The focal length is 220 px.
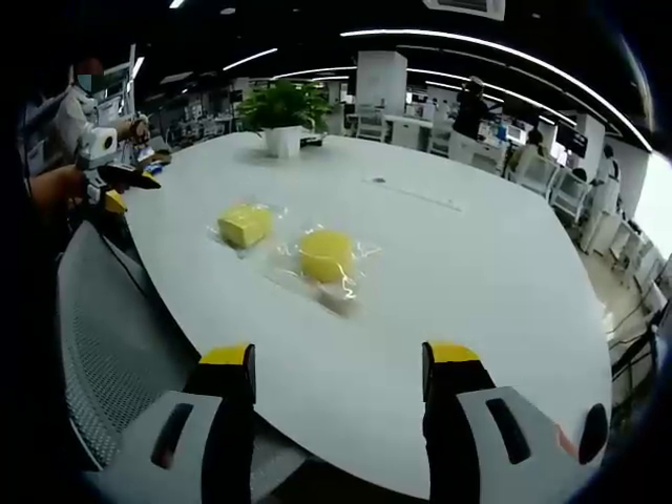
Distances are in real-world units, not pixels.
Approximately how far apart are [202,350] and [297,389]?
0.405 ft

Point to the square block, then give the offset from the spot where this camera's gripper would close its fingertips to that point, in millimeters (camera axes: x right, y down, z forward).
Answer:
(246, 225), offset (-162, -94, 217)

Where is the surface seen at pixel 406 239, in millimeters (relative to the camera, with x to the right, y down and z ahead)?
(125, -15, 390)

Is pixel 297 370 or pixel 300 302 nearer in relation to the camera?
pixel 297 370

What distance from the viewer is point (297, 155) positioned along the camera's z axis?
839 mm

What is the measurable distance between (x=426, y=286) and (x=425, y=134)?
327.0 centimetres

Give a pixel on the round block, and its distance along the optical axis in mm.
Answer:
[327, 255], 290 mm

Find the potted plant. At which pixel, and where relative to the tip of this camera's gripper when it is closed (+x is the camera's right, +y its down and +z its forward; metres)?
(284, 113), offset (-0.207, -0.546, 0.561)

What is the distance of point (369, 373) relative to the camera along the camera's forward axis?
0.663 ft

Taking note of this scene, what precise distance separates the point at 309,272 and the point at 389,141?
3.24 m

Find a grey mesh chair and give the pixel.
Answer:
(116, 336)

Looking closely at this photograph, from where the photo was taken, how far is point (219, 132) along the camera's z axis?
454.0 centimetres

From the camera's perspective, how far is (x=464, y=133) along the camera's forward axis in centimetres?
206.6

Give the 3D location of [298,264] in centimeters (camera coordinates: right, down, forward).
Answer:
(-5.9, 2.4, 33.4)

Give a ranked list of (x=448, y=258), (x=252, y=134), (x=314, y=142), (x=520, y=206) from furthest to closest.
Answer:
(x=252, y=134) > (x=314, y=142) > (x=520, y=206) > (x=448, y=258)

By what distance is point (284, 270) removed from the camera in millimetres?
323

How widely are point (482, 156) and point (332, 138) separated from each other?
229.5 cm

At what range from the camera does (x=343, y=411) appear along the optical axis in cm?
16.9

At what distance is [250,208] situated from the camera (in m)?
0.39

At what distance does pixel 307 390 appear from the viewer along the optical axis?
0.19 metres

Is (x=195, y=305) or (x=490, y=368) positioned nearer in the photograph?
(x=490, y=368)
